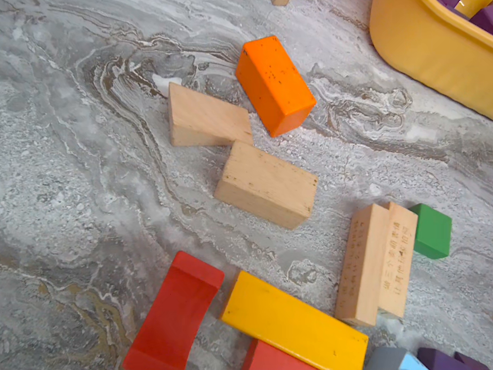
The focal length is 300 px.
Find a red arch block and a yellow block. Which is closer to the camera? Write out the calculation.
Red arch block: at (157, 358), depth ≈ 14.6 cm
Yellow block: at (262, 311), depth ≈ 17.7 cm
Depths: 14.6 < 17.7
Closer: red arch block
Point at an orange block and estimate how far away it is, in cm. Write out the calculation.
Pixel: (268, 75)
Edges: (249, 98), (296, 70)
Size in the image = √((296 - 249)² + (98 - 70)²) = 55 px
Physical size ≈ 3.9 cm
Distance = focal length · physical size / size in the image = 300 · 3.9 / 55 = 21.3 cm
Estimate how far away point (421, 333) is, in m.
0.22
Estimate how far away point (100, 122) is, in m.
0.20
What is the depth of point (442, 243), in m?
0.23
